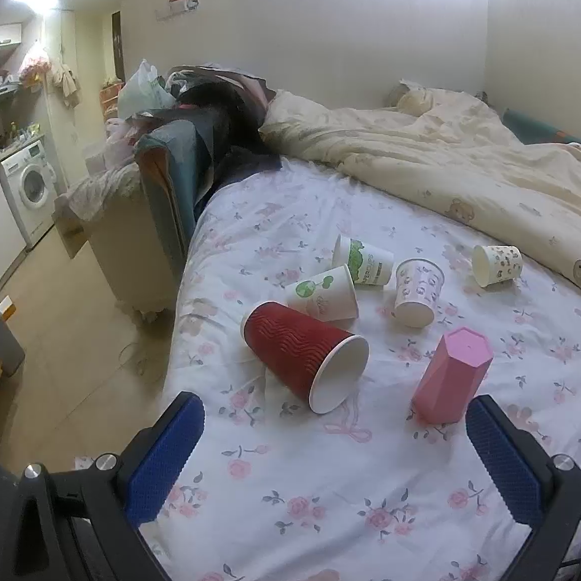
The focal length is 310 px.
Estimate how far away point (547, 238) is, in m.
0.47
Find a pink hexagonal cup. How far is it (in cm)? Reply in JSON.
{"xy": [450, 383], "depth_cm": 26.5}
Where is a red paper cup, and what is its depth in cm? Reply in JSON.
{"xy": [319, 360], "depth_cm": 26.3}
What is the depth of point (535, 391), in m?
0.32
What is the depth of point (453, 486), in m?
0.24
